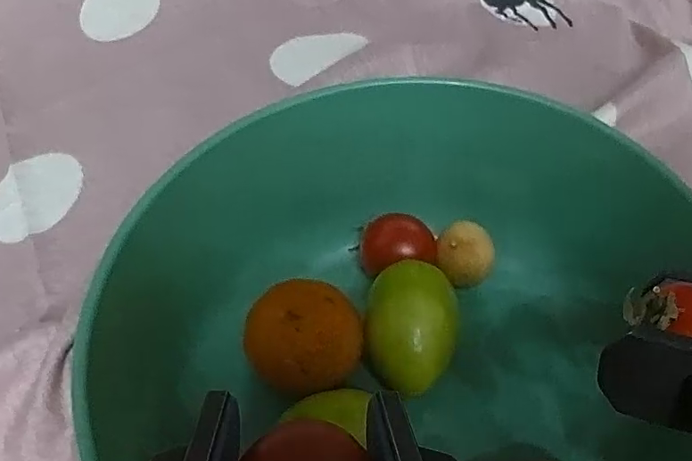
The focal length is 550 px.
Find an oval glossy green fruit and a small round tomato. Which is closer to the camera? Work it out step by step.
Oval glossy green fruit: pixel (410, 322), depth ≈ 18.9 cm
Small round tomato: pixel (396, 237), depth ≈ 22.3 cm
Compare the depths: 18.9 < 22.3
Closer: oval glossy green fruit
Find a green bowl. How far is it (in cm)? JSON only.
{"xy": [584, 217], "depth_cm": 20.2}
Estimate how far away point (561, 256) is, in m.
0.217
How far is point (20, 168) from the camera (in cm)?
31.1
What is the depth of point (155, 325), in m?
0.180
